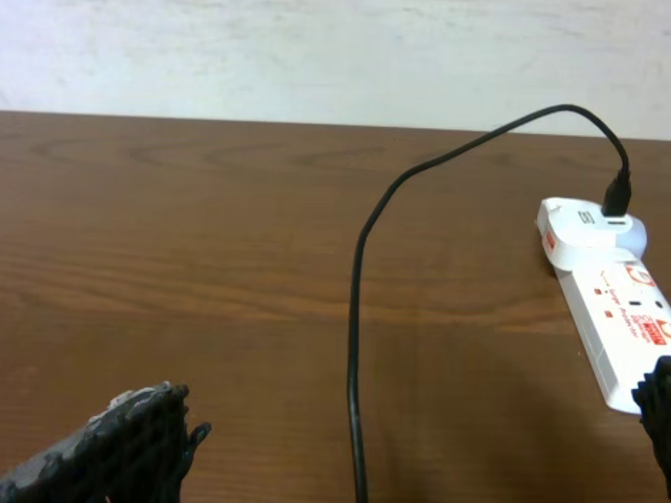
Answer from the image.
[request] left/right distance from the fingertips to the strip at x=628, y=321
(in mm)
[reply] right by 142 millimetres
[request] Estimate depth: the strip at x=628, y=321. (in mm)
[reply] 286 millimetres
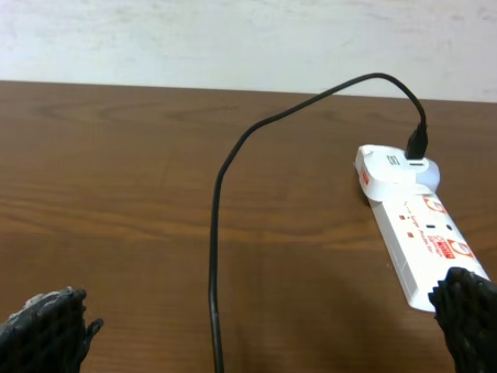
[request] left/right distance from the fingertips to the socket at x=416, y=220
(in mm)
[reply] right by 141 millimetres
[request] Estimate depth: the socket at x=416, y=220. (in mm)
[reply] 303 millimetres
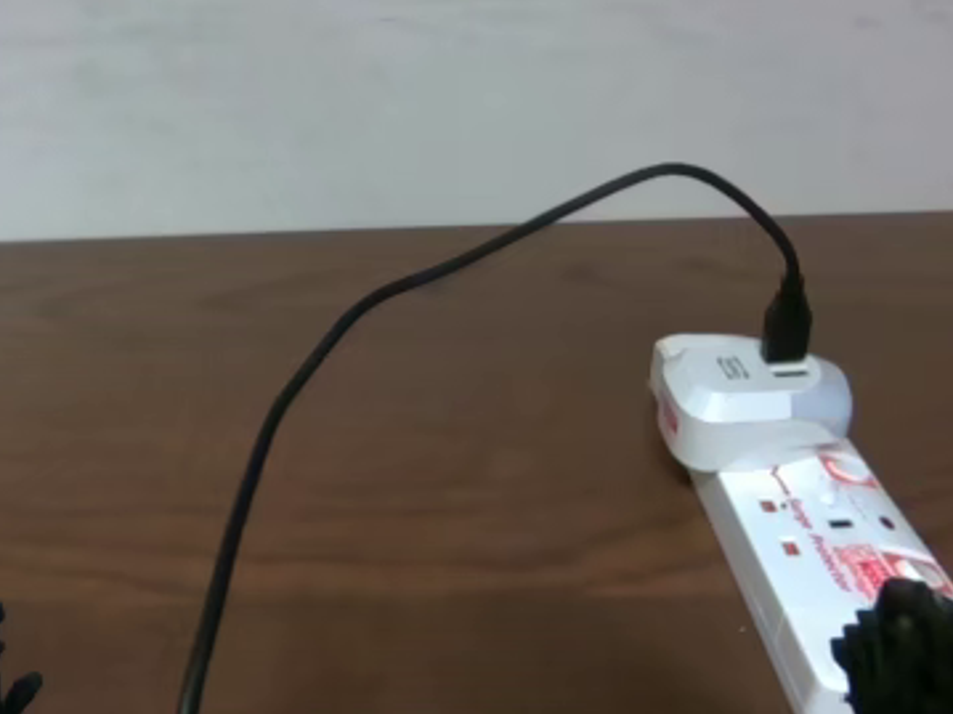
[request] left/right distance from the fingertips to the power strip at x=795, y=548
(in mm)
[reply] right by 133 millimetres
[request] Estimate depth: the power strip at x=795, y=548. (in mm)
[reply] 298 millimetres
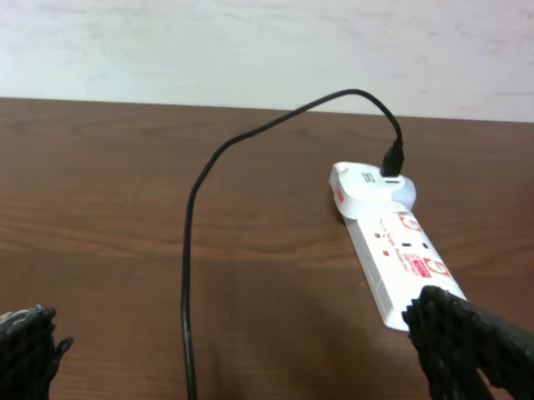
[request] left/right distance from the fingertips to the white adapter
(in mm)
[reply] right by 137 millimetres
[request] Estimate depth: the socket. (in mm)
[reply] 292 millimetres
